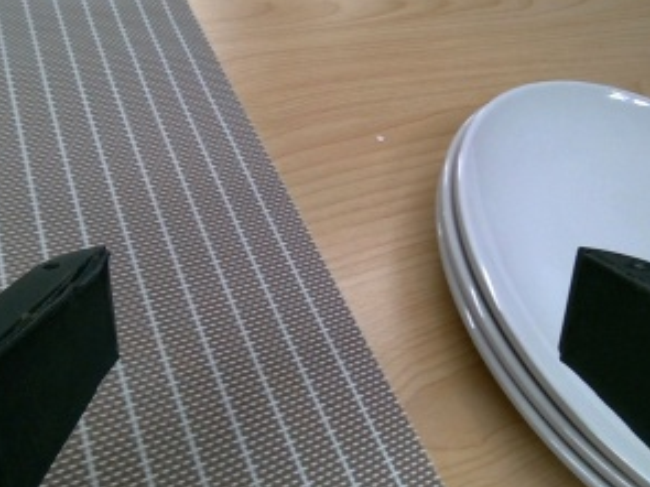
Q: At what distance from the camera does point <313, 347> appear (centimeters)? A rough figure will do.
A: 15 cm
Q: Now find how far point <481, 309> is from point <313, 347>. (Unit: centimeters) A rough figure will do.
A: 5 cm
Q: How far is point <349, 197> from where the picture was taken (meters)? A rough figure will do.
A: 0.20 m
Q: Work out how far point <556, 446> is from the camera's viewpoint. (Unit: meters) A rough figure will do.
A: 0.14 m
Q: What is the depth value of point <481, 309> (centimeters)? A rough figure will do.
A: 15 cm
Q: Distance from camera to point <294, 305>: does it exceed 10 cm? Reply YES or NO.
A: YES
